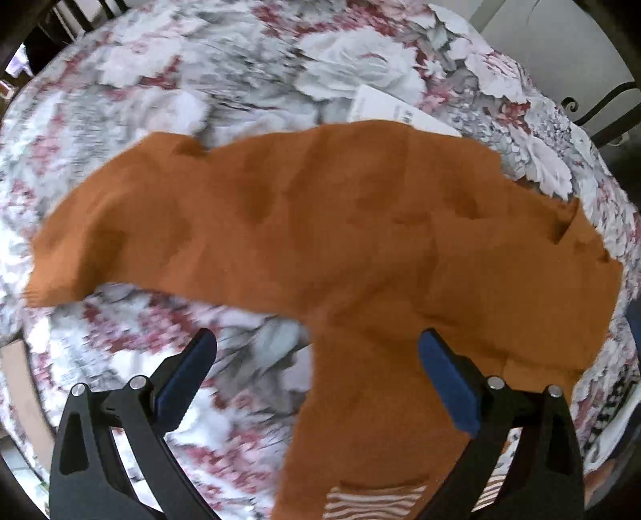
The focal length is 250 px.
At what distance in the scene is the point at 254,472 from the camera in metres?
0.159

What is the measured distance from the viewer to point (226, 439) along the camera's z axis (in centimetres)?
16.3

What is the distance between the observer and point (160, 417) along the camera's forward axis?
51 millimetres

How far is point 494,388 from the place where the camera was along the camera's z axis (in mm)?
57

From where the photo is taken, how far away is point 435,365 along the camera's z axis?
0.290 feet

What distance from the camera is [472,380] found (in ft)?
0.209

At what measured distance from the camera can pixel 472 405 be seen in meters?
0.056

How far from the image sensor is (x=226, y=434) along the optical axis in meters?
0.164

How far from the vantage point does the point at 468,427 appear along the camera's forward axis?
2.12 inches
